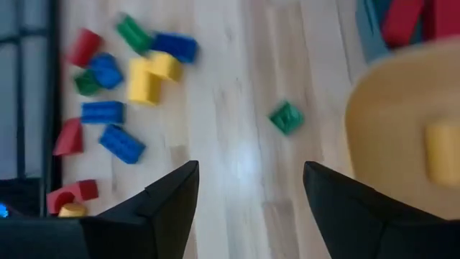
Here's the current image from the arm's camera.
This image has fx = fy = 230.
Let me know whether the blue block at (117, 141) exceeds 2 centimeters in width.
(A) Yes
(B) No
(A)
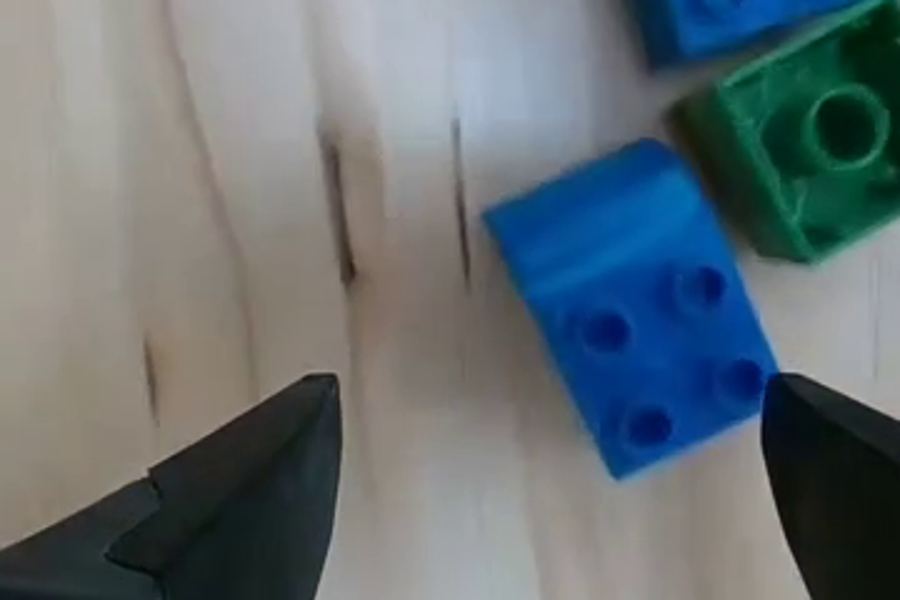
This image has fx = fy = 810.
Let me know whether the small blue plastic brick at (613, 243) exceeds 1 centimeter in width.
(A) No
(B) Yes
(B)
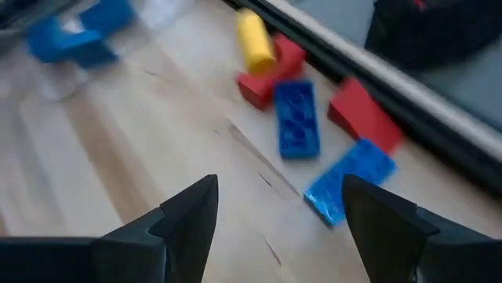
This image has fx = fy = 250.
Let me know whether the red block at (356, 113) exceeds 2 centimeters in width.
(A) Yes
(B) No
(A)
